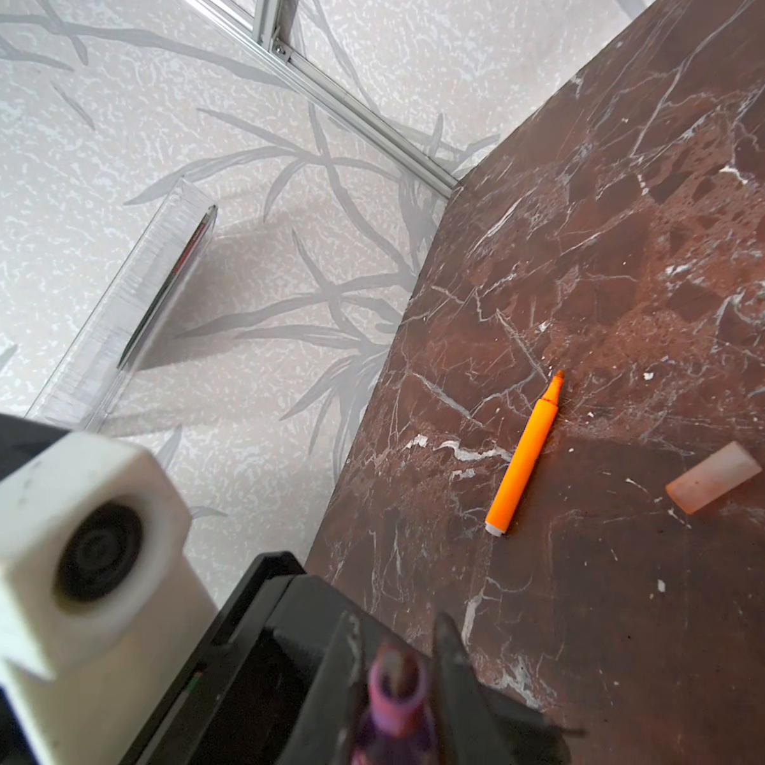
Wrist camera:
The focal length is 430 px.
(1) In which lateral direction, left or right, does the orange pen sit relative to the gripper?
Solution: right
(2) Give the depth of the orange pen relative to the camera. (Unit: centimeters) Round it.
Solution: 31
